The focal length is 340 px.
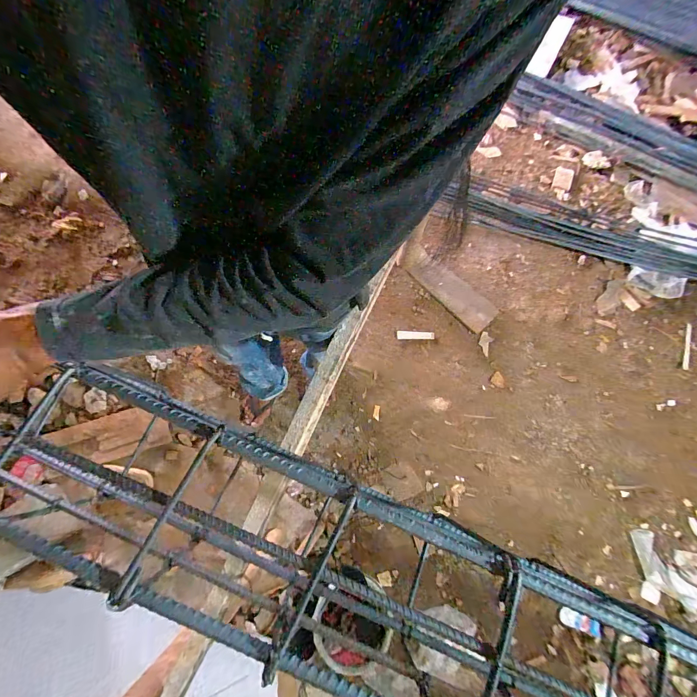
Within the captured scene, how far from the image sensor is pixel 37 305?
0.950 feet

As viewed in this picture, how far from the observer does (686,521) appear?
3.780 ft

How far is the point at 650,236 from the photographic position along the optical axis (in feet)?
4.702

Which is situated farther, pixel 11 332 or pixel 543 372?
pixel 543 372

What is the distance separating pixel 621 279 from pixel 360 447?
1.160 metres

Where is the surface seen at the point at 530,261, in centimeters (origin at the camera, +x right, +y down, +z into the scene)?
(72.8, -34.7, 135.6)

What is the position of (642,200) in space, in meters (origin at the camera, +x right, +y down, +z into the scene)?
(1.276, -0.643, 1.470)

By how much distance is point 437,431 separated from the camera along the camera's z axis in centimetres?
123.5

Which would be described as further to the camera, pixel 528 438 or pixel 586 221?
pixel 586 221

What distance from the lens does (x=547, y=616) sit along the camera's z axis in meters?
1.119

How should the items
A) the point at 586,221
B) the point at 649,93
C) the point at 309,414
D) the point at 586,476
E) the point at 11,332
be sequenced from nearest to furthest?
1. the point at 11,332
2. the point at 309,414
3. the point at 586,476
4. the point at 586,221
5. the point at 649,93

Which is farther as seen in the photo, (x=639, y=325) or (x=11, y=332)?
(x=639, y=325)

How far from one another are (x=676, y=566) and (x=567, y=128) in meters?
1.789

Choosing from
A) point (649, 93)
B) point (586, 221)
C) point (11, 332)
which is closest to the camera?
point (11, 332)

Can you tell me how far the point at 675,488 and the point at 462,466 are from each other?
734mm

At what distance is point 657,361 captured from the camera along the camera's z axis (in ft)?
3.633

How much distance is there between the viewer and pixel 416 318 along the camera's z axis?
1.351 metres

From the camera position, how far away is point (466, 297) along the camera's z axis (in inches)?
52.19

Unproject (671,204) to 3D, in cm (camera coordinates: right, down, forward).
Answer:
(136.6, -61.0, 143.3)

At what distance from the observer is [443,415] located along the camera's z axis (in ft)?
4.098

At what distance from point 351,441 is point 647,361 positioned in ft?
3.440

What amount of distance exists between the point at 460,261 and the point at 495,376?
0.496m

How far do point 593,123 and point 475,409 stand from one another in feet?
4.842
